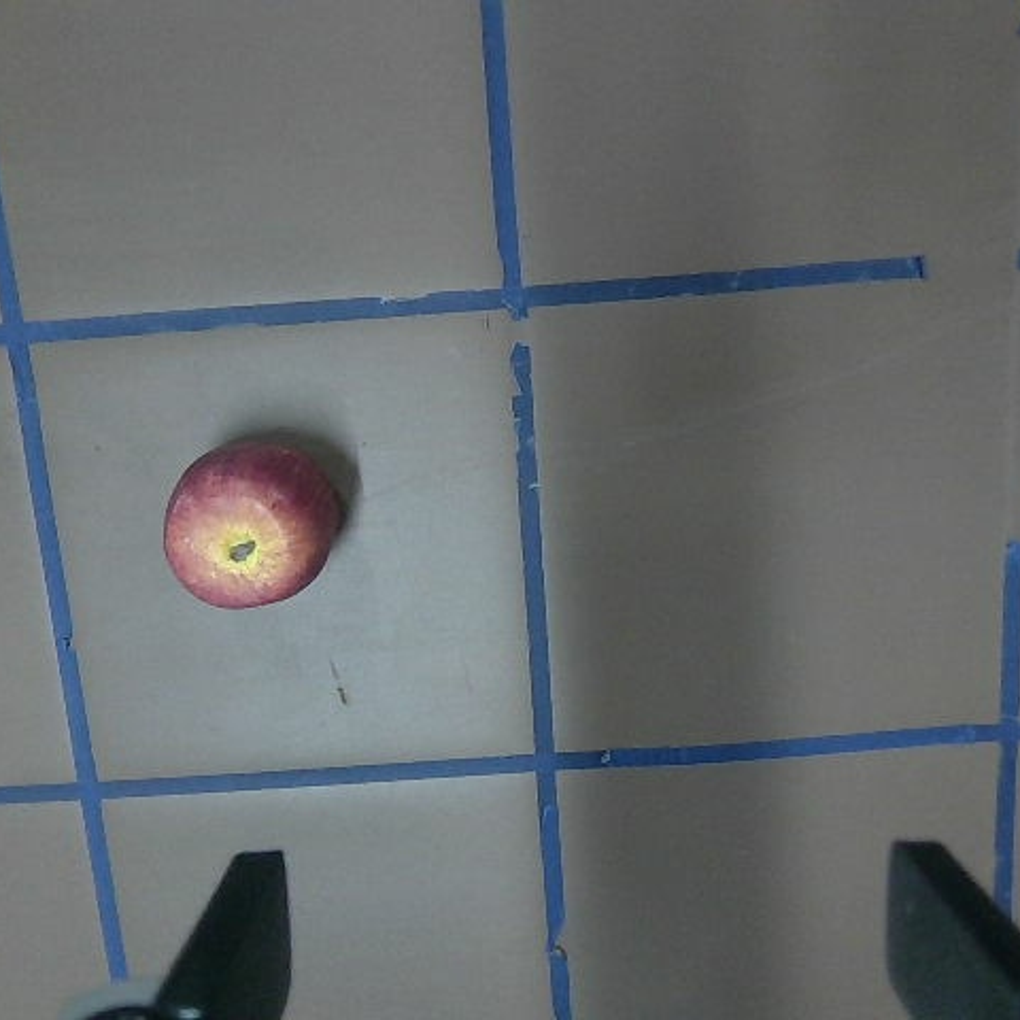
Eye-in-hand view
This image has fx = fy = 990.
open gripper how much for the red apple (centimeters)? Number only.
7.7
